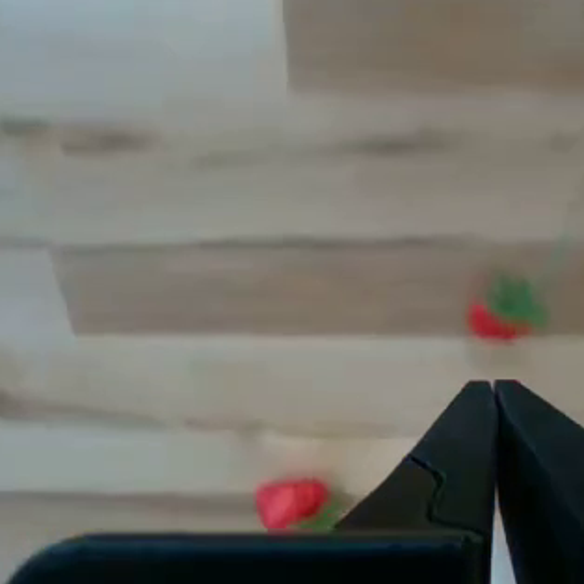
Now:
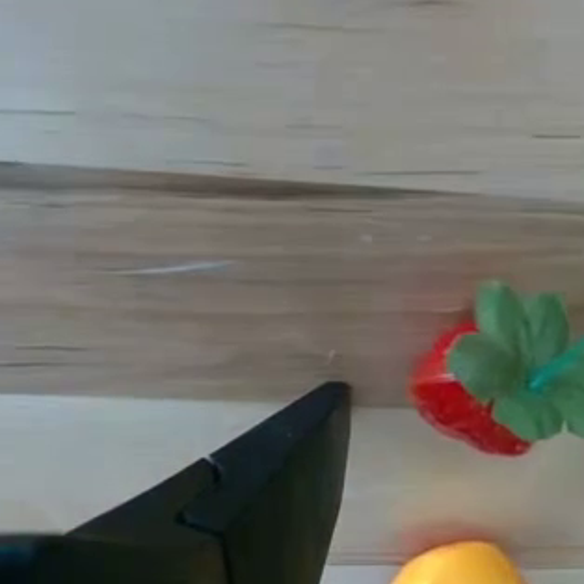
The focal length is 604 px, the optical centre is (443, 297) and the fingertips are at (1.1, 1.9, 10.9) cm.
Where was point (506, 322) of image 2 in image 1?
[504, 288]
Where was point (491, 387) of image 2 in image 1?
[499, 308]
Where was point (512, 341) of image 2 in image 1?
[506, 295]
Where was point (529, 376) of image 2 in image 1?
[515, 307]
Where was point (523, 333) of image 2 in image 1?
[511, 292]
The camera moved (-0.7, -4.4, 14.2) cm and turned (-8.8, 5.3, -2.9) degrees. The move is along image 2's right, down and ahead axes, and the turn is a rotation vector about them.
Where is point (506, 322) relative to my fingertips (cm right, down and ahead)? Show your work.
Same point in image 1: (504, 288)
Lens distortion: small
Corrected for the turn = (504, 288) rotated by (8.8, -5.3, 2.9) degrees = (451, 196)
Parallax in y = 196 - 322 = -126 px
Pixels from centre = 196 - 297 = -101 px
Depth = (focal length × move down - pixels from centre × move ahead) / parallax = (604 × (-4.4) - (-101) × 14.2) / (-126) = (-2657.6 - (-1434.2)) / (-126) = -1223.4 / (-126) = 9.7 cm
Right of the camera = (x - centre x) × depth / focal length = (506 - 443) × 9.7 / 604 = 1.0 cm
Down from the camera = (y - centre y) × depth / focal length = (322 - 297) × 9.7 / 604 = 0.4 cm
From the fingertips = (right, down, depth) - fingertips = (1.0, 0.4, 9.7) - (1.1, 1.9, 10.9) = (-0.1, -1.5, -1.2) cm
If I closed now, would that point be between the fingertips? maybe
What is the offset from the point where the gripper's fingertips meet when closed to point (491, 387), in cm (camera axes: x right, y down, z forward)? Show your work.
Same point in image 1: (499, 308)
Lens distortion: small
Corrected for the turn = (499, 308) rotated by (8.8, -5.3, 2.9) degrees = (445, 216)
Parallax in y = 216 - 387 = -171 px
Pixels from centre = 216 - 297 = -81 px
Depth = (focal length × move down - pixels from centre × move ahead) / parallax = (604 × (-4.4) - (-81) × 14.2) / (-171) = (-2657.6 - (-1150.2)) / (-171) = -1507.4 / (-171) = 8.8 cm
Right of the camera = (x - centre x) × depth / focal length = (491 - 443) × 8.8 / 604 = 0.7 cm
Down from the camera = (y - centre y) × depth / focal length = (387 - 297) × 8.8 / 604 = 1.3 cm
From the fingertips = (right, down, depth) - fingertips = (0.7, 1.3, 8.8) - (1.1, 1.9, 10.9) = (-0.4, -0.6, -2.1) cm
If I closed now, would that point be between the fingertips? maybe
